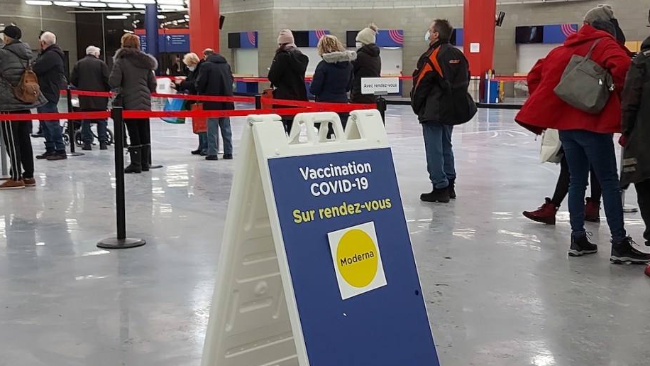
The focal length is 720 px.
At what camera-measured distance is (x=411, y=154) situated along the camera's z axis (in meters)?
8.95

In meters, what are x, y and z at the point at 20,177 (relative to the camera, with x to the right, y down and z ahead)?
(-2.77, -0.05, 6.56)

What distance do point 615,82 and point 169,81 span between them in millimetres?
7498

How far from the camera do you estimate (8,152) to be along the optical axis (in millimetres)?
6493

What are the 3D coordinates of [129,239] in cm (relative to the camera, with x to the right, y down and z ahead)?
(-125, 36, 462)

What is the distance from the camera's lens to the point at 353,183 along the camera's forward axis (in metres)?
2.23

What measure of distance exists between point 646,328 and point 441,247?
1532 mm

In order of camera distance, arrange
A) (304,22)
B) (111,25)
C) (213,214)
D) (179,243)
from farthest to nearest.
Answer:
(111,25) → (304,22) → (213,214) → (179,243)

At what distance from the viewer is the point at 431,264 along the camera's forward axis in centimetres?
411

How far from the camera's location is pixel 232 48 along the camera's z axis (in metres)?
25.3

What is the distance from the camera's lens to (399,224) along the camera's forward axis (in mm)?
2328

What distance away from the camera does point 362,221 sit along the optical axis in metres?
2.20

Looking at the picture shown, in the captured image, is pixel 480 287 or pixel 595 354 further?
pixel 480 287

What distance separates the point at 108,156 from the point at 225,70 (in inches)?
70.7

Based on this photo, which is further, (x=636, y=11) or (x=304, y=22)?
(x=304, y=22)

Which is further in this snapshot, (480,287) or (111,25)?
(111,25)

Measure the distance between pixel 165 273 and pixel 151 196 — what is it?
243cm

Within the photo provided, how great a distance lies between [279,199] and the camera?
6.60 ft

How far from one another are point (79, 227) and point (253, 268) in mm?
3094

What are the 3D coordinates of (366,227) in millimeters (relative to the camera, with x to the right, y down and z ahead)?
(126, 136, 2209)

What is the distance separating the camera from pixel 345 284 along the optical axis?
2.09 meters

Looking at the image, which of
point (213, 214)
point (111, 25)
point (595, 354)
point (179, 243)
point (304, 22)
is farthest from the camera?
point (111, 25)

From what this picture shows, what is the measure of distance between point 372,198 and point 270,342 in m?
0.61
